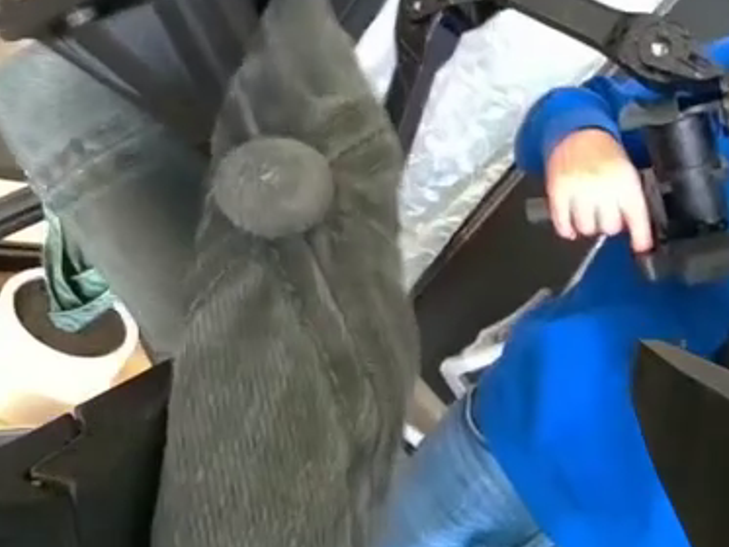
Input: Find the depth of the point at (x=518, y=77). [m]
Output: Around 2.17 m.
Input: In this picture, how far from the camera is the point at (x=102, y=532) (m)?
Output: It's roughly 0.07 m from the lens.
Input: Work out how far the point at (x=495, y=262) is from the camera's viewpoint. [m]
Output: Roughly 2.25 m.
